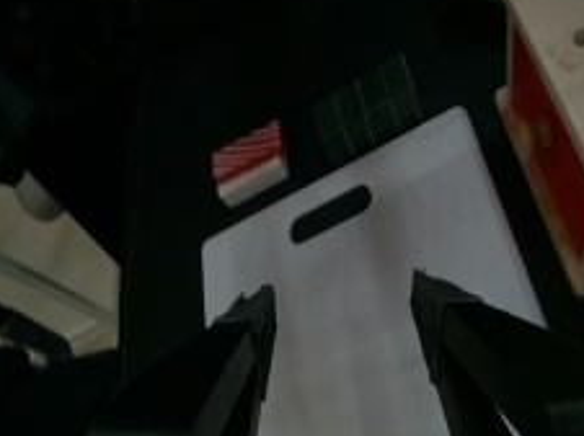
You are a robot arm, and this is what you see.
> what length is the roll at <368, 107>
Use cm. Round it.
9 cm, roughly.
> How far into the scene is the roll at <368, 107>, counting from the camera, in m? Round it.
Depth: 0.37 m.
